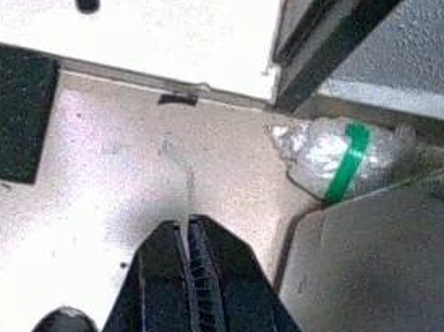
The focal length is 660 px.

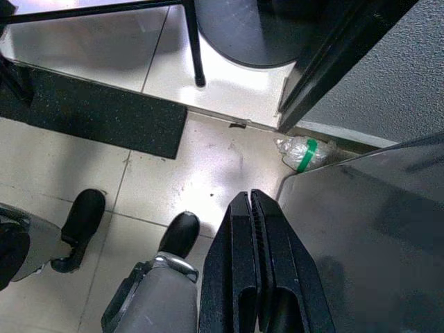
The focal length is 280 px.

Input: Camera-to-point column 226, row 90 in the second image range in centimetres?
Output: Depth: 65.4 centimeters.
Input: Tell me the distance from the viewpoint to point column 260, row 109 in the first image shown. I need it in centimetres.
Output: Point column 260, row 109 in the first image shown sits about 68.6 centimeters away.
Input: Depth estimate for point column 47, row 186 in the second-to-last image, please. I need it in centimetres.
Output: It's roughly 64.8 centimeters from the lens.
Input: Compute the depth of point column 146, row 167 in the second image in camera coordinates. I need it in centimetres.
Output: That's 66.8 centimeters.
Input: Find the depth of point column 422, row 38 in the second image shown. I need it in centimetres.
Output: I'd say 30.8 centimeters.
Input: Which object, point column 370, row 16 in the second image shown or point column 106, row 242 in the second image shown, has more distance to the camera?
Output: Looks like point column 106, row 242 in the second image shown.
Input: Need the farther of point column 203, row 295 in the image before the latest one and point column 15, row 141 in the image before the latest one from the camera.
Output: Point column 15, row 141 in the image before the latest one is the more distant one.
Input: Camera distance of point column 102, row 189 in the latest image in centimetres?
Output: Around 65.7 centimeters.
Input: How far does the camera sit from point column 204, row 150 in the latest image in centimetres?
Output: Somewhere near 67.4 centimeters.
